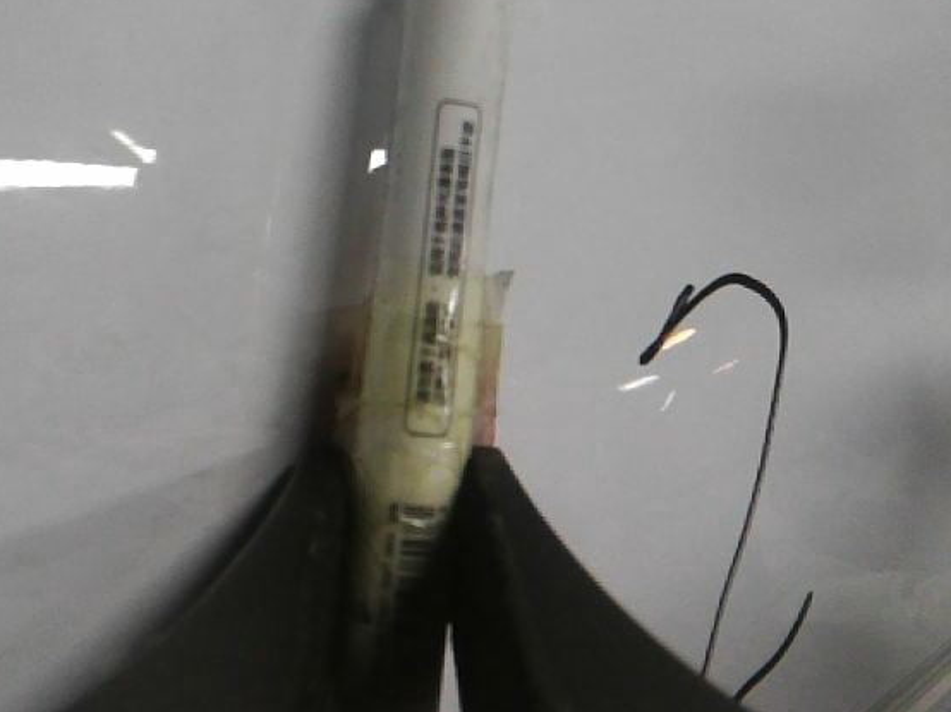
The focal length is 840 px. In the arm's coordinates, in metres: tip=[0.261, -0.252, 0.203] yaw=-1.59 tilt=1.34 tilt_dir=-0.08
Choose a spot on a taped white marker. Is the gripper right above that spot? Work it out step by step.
Taped white marker: at (447, 237)
Spot straight below the gripper: (401, 511)
Error right in the image: about -0.008 m (measured in the arm's xy plane; from this camera angle, the point appears right of the landing spot)
Error up in the image: about 0.004 m
Image right, in the arm's axes = (cos(yaw), sin(yaw)) = (cos(-1.59), sin(-1.59)) = (-0.019, -1.000)
Image up, in the arm's axes = (-sin(yaw), cos(yaw)) = (1.000, -0.019)
Move = error right * image right + error up * image up = -0.008 * (-0.019, -1.000) + 0.004 * (1.000, -0.019) = (0.004, 0.008) m
Target = tip + move = (0.261, -0.252) + (0.004, 0.008) = (0.265, -0.244) m
Length of the move = sqrt(0.004^2 + 0.008^2) = 0.009 m
Lined up (within 0.02 m)? 0.009 < 0.02, so yes
